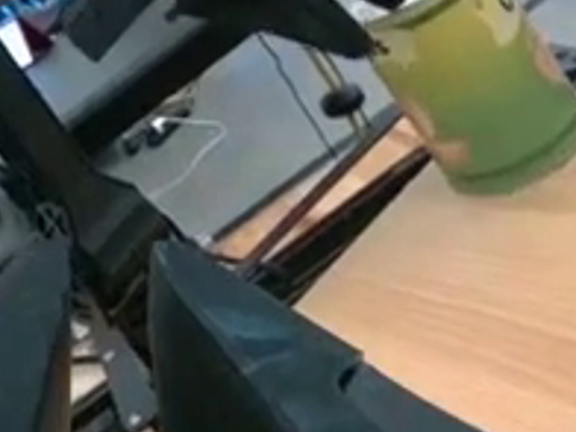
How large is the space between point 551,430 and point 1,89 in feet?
1.326

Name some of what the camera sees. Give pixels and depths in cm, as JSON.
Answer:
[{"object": "yellow-green can", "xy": [477, 60], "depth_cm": 43.5}]

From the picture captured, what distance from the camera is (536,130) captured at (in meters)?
0.451

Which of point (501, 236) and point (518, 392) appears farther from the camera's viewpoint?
point (501, 236)

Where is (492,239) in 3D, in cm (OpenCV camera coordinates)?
(8.1, 0.8, 43.6)

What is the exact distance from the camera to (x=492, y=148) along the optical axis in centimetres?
45.8

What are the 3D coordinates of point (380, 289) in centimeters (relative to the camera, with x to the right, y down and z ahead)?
(3.7, 3.1, 45.2)

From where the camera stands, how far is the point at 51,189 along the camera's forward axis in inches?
25.23

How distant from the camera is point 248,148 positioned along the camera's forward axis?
3246mm

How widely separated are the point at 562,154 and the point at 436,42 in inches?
2.93

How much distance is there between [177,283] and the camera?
0.311ft

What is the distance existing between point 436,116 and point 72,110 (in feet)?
2.064

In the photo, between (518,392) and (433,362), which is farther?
(433,362)

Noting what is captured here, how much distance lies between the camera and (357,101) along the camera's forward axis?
57.75 inches

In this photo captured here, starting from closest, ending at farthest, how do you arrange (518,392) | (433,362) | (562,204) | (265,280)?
(518,392)
(433,362)
(562,204)
(265,280)

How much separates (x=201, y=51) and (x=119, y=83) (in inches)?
3.86

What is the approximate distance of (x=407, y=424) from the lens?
71 millimetres

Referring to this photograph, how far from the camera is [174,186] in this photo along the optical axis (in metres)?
3.316
